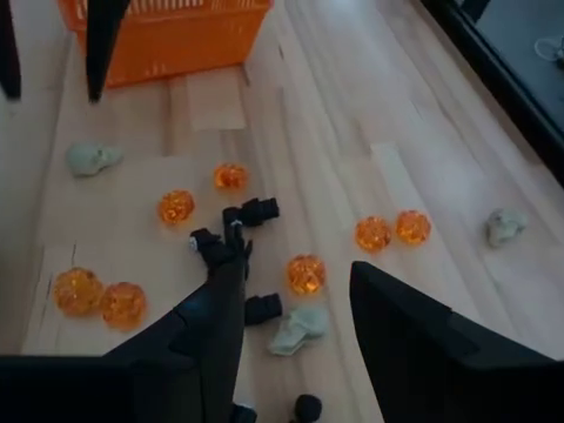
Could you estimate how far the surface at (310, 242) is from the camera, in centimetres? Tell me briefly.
24.5 cm or so.
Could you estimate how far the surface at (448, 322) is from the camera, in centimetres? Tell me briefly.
7.1 cm or so.
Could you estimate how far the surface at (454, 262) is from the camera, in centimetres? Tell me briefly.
25.8 cm or so.
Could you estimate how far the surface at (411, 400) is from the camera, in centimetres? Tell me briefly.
7.3 cm or so.
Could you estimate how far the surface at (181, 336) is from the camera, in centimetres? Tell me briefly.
6.4 cm or so.
